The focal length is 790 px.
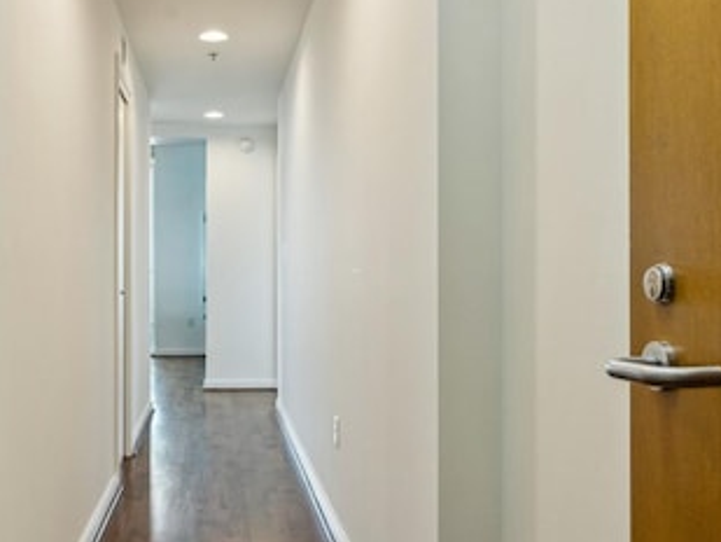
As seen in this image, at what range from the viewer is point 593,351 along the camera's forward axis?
1.44 m

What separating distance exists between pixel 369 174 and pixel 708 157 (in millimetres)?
1739

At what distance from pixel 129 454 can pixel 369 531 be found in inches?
95.0

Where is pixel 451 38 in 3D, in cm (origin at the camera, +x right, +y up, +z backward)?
(20, 53, -186)

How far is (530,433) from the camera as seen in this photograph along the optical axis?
1702 millimetres

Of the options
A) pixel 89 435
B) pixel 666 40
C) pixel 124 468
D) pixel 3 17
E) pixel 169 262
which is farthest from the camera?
pixel 169 262

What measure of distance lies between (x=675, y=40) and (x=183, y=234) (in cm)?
965

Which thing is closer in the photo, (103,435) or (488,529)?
(488,529)

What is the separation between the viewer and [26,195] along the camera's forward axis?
6.69 feet

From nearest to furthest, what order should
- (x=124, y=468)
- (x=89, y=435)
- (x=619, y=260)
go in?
(x=619, y=260) < (x=89, y=435) < (x=124, y=468)

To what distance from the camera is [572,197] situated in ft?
4.99

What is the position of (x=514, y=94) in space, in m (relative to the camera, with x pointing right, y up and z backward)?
(0.32, 0.39, -1.80)

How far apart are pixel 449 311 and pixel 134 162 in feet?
11.8

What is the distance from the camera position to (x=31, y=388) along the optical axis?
6.89 ft

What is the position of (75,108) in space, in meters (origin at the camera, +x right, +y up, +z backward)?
(-1.07, 0.61, -2.80)

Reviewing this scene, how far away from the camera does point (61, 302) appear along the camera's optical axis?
2550 millimetres

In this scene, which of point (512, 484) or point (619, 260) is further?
point (512, 484)

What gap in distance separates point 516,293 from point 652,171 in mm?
665

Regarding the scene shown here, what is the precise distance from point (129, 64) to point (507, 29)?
3.34 metres

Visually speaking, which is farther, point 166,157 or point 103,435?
point 166,157

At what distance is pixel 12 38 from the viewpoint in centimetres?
189

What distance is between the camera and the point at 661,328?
113cm

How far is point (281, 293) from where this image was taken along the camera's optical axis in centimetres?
618
